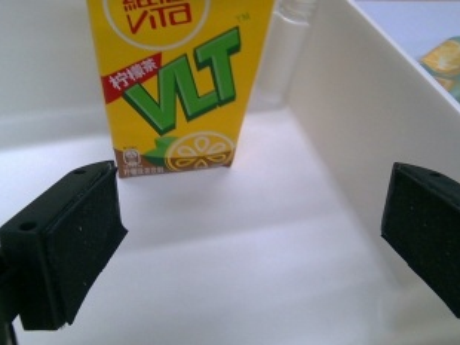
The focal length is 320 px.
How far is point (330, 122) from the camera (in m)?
0.188
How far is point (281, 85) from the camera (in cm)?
22.1
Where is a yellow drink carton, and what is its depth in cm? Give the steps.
Location: (180, 46)
Edge pixels: (103, 88), (250, 88)
Span in pixels = 250 - 103 = 147 px
True span ≈ 6.0 cm
Distance = focal length × true span / span in pixels = 320 × 6.0 / 147 = 13.1 cm
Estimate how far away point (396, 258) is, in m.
0.159
